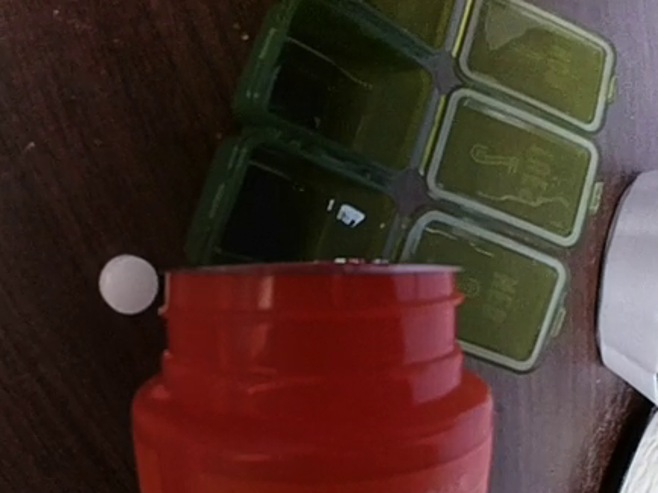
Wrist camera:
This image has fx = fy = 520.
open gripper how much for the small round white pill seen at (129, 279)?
1.2 centimetres

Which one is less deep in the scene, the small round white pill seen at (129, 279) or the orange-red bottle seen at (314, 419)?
The orange-red bottle

